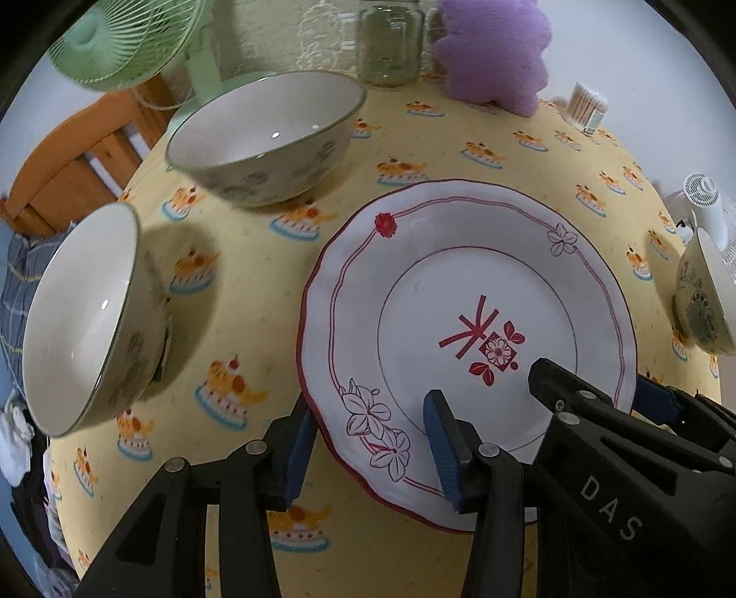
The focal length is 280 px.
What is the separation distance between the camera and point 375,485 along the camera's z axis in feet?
0.29

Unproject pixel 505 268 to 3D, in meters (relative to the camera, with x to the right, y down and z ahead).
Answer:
(0.077, -0.030, 0.147)

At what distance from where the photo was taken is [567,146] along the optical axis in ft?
0.73

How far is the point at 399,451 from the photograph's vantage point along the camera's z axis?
102 millimetres

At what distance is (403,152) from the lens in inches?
7.79

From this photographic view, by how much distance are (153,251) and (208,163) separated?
8.2 centimetres

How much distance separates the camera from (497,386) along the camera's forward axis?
0.13 meters

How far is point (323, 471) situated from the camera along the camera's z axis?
12.1cm

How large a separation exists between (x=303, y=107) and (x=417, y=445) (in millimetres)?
219

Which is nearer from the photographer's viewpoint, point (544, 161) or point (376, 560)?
point (376, 560)

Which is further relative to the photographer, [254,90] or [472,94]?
[472,94]

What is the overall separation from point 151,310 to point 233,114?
153 millimetres

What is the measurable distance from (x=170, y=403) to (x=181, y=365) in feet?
0.08

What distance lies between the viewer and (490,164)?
0.643ft

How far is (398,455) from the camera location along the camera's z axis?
0.10m

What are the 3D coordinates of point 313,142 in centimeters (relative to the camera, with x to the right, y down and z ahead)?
(-2.7, -8.3, 11.1)

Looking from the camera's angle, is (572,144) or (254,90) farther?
(572,144)
